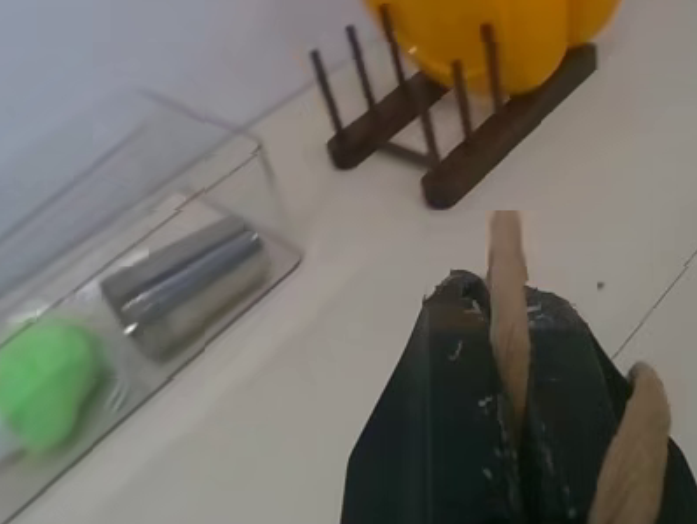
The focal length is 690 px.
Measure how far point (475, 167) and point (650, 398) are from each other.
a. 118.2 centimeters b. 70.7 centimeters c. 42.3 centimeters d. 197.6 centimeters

c

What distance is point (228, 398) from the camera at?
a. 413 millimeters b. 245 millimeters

a

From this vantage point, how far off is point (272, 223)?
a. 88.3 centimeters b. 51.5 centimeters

b

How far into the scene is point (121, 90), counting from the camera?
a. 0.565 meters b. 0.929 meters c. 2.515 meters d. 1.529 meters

a

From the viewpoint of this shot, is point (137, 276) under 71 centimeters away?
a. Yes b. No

a

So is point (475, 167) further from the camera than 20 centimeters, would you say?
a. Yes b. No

a

